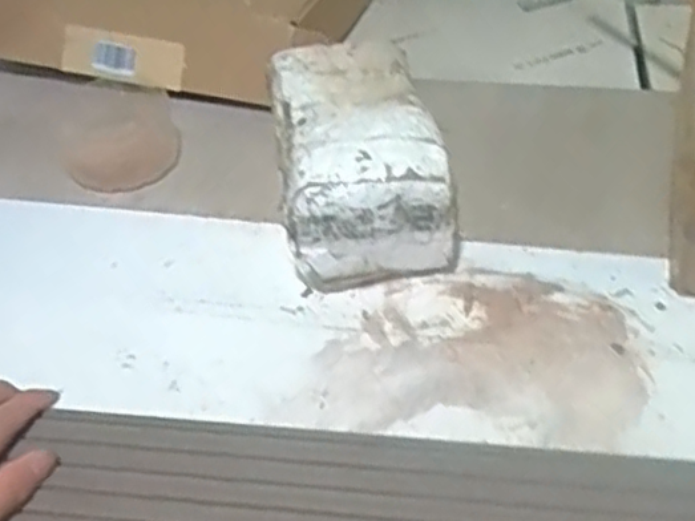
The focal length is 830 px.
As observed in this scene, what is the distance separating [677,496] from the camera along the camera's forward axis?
1.366 feet

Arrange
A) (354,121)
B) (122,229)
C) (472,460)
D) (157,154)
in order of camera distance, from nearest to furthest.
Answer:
(472,460), (354,121), (122,229), (157,154)

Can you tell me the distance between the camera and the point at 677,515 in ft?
1.342

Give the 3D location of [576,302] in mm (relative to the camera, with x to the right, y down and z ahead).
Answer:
(174, 32, 629)

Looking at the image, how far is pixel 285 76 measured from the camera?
0.710m

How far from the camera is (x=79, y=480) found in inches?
17.81

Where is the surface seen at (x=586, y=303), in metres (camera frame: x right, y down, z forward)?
(0.181, 0.033, 0.625)

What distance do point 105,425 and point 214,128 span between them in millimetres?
416

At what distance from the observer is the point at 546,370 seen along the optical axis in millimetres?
578

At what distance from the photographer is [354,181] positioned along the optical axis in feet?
1.918

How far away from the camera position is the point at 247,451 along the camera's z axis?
46.0cm

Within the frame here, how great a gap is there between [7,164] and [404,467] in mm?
616

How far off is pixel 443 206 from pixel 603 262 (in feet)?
0.516

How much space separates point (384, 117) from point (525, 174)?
7.19 inches

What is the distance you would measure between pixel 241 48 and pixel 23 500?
2.732ft

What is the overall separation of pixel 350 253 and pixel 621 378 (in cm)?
21.2

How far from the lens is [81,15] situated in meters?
1.074

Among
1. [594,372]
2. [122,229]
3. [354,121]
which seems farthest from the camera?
[122,229]

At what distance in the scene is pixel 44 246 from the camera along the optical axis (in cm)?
72.0

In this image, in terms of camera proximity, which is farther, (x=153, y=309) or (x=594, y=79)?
(x=594, y=79)

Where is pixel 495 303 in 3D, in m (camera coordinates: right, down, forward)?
(0.113, 0.033, 0.633)

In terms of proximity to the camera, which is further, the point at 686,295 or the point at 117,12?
the point at 117,12
